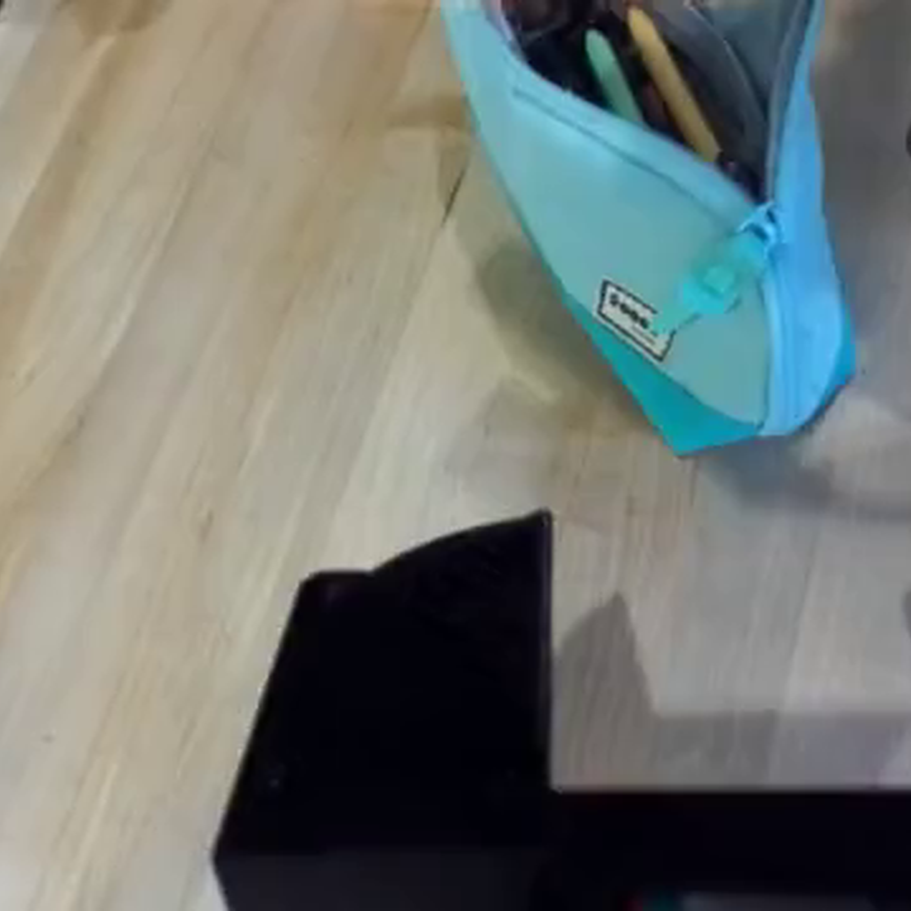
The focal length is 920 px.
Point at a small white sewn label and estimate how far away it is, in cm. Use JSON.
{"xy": [626, 312], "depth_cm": 32.2}
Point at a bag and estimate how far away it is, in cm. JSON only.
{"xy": [689, 261], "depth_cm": 29.2}
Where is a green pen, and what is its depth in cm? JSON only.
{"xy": [598, 49], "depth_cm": 36.0}
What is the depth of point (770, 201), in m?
0.268
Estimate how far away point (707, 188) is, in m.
0.275
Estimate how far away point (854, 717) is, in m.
0.301
